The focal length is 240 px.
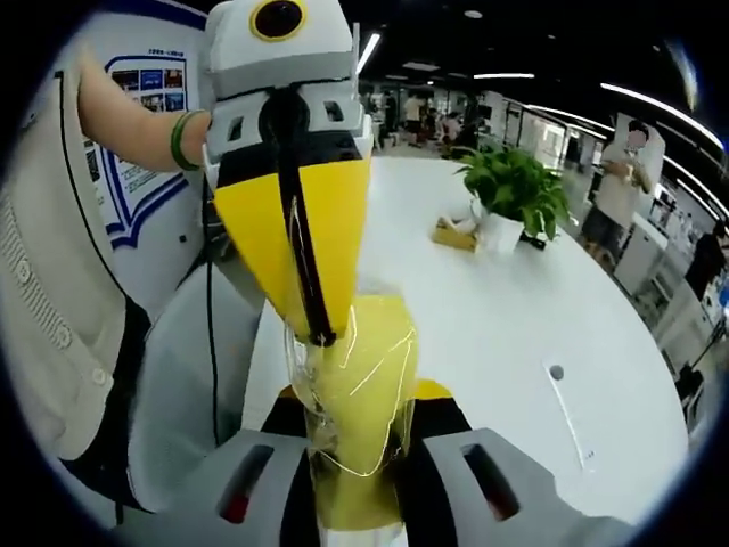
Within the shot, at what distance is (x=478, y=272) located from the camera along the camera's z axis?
0.60m

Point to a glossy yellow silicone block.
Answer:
[362,386]

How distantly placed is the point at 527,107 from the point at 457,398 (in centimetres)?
633.5

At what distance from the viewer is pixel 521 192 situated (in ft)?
1.68

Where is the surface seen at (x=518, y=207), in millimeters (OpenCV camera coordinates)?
(406, -165, 533)

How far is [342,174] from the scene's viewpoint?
0.07m

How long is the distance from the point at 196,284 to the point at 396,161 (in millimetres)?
1518

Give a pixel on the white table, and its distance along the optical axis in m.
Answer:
[501, 331], 0.448 m

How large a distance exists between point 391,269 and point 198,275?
0.44 metres

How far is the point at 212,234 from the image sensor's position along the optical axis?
1919 mm

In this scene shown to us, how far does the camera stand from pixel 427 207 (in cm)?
91.8

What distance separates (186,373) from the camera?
28.4cm

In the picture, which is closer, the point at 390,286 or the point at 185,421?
the point at 185,421

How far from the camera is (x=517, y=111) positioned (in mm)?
3880

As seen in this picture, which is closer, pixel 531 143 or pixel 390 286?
pixel 390 286

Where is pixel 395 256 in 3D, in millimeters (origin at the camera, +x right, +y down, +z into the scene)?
(81, -35, 651)

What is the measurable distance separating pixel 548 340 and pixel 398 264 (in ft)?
1.41

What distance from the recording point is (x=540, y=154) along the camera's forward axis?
4119mm

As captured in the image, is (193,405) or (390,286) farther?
(390,286)
